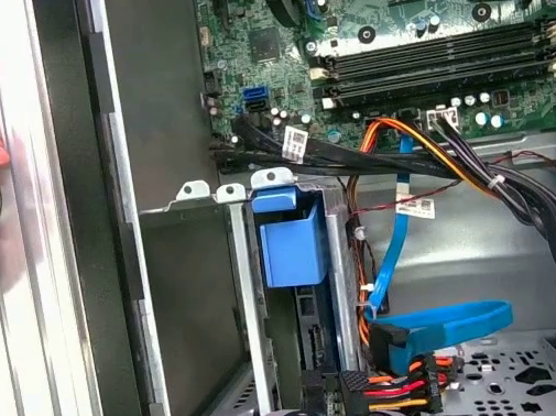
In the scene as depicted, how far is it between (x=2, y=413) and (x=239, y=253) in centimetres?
38.3

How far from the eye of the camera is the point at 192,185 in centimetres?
18.5

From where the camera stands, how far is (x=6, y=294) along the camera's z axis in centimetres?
41.3

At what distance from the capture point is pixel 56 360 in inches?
15.86

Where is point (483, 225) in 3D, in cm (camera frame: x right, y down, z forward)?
(14.9, 1.2, 30.6)

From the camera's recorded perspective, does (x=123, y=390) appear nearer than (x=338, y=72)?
Yes

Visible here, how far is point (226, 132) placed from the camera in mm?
328

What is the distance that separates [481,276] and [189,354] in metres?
0.210

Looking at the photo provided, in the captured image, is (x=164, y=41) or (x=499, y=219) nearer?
(x=164, y=41)

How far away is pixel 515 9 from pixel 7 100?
1.358 ft

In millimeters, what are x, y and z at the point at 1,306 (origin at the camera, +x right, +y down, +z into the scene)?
(-257, 92, 416)

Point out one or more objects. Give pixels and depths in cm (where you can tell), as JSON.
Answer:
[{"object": "flat blue data cable", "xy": [449, 323]}, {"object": "green motherboard", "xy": [394, 20], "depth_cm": 29.7}, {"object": "disk", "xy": [290, 242], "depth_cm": 17.7}]

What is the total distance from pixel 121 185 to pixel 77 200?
18mm

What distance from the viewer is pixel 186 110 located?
28.7 centimetres

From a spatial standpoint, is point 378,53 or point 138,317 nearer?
point 138,317

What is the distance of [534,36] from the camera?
10.64 inches

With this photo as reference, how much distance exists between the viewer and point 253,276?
0.614 ft

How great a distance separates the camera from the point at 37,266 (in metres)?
0.402
